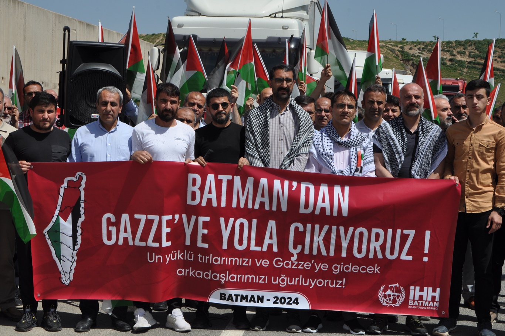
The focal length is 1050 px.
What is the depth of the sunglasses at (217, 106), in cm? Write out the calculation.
Endpoints: (210, 106), (229, 104)
Actual size: about 13.3 cm
Size in the image = sqrt((229 - 210)^2 + (106 - 104)^2) = 19 px
Depth = focal length * actual size / size in the image = 1050 * 13.3 / 19 = 735.0 cm
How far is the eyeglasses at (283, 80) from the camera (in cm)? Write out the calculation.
Endpoints: (274, 80), (293, 80)
Actual size: about 13.5 cm
Size in the image = 293 - 274 = 19 px
Depth = focal length * actual size / size in the image = 1050 * 13.5 / 19 = 746.1 cm
